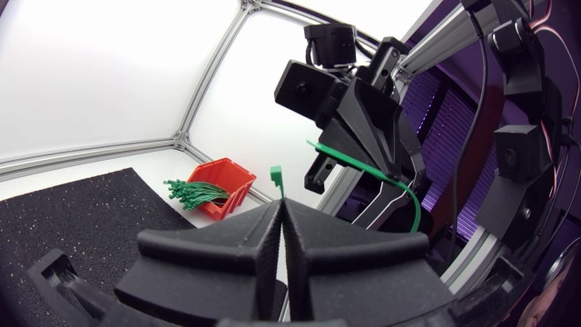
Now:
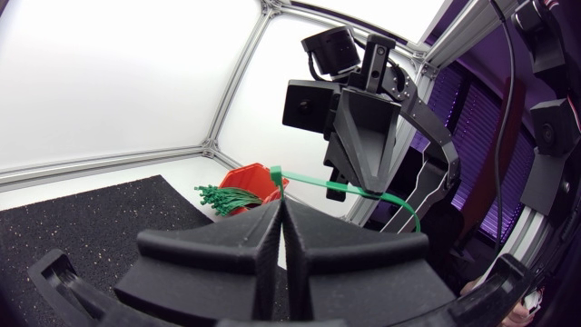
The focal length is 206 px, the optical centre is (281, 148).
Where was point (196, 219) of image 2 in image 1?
[165, 212]
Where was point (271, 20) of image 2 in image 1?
[250, 15]
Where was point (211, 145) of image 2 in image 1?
[182, 138]
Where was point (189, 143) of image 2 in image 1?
[160, 135]
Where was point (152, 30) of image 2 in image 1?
[129, 22]
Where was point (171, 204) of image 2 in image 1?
[141, 198]
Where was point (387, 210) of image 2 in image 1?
[356, 207]
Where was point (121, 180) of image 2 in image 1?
[94, 173]
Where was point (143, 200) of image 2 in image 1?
[115, 193]
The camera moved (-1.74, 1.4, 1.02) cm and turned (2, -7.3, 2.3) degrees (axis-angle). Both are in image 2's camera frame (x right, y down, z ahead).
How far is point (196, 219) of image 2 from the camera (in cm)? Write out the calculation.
In image 1: (165, 212)
Lens distortion: too large to triangulate
Depth ≈ 48.6 cm
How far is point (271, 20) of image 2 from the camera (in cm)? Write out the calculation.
In image 1: (250, 15)
Lens distortion: too large to triangulate
Depth ≈ 81.8 cm
